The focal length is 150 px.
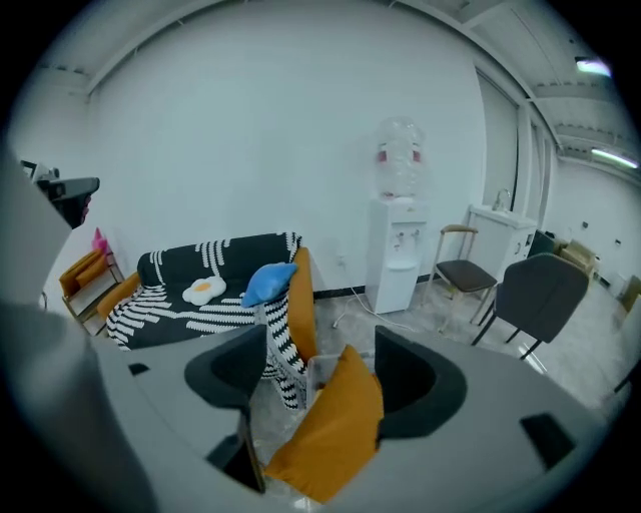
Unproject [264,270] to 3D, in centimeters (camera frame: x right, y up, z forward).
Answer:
(-29.0, -8.2, 75.6)

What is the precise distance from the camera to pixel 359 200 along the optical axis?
0.972 meters

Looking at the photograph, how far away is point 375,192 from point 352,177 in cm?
19.1

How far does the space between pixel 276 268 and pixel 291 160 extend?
646mm

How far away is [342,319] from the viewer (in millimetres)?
1096

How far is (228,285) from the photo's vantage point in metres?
0.928

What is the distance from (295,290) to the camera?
0.638 metres

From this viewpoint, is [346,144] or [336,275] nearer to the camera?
[346,144]

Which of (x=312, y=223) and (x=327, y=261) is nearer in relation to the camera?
(x=312, y=223)

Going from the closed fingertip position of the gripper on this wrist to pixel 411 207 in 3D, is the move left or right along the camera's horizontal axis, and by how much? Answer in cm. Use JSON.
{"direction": "right", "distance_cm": 50.2}

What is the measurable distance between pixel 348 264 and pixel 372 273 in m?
0.200

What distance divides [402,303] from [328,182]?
1017mm

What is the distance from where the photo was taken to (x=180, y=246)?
3.149 feet

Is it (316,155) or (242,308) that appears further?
(316,155)

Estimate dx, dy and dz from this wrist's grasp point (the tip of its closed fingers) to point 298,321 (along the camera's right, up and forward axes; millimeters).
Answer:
(-71, -186, 406)

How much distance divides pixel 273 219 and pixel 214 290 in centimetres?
59.1

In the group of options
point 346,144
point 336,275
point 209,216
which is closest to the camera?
point 346,144

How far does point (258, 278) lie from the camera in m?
0.732

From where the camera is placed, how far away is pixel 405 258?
0.874 meters

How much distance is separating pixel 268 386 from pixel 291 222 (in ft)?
3.388

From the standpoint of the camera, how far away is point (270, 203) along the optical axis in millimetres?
930

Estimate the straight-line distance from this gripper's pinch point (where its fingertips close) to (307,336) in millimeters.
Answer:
503

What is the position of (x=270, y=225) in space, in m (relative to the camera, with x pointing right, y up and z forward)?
(-0.339, 0.193, 0.993)

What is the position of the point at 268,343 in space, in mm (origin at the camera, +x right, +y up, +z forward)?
(-217, -372, 562)

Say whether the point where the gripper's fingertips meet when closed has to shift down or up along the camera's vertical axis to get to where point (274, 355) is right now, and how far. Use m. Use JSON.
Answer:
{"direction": "down", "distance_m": 0.358}

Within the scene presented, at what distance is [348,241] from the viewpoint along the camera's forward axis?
1.097 meters

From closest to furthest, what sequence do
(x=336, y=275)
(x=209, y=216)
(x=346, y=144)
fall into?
(x=346, y=144) < (x=209, y=216) < (x=336, y=275)
